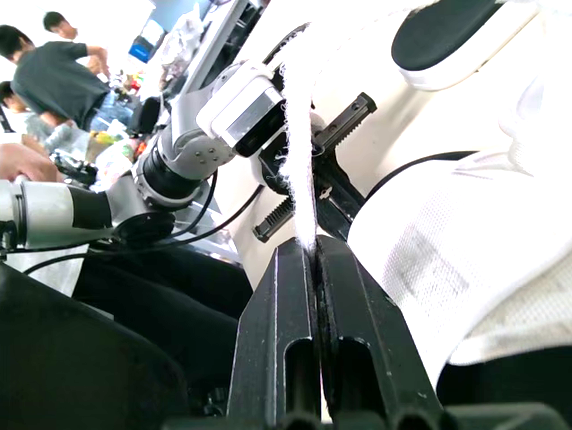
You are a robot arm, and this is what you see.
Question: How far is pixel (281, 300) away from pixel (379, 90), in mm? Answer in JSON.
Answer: {"result_mm": 279}

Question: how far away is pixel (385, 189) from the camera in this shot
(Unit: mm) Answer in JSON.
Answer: {"result_mm": 184}

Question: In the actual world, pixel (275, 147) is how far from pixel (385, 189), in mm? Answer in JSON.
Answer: {"result_mm": 79}

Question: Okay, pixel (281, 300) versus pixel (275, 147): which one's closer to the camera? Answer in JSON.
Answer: {"result": "pixel (281, 300)"}

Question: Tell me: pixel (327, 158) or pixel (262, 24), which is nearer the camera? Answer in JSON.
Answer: {"result": "pixel (327, 158)"}

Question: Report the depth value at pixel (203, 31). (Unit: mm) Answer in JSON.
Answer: {"result_mm": 1410}

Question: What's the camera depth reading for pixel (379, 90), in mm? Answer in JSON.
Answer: {"result_mm": 303}

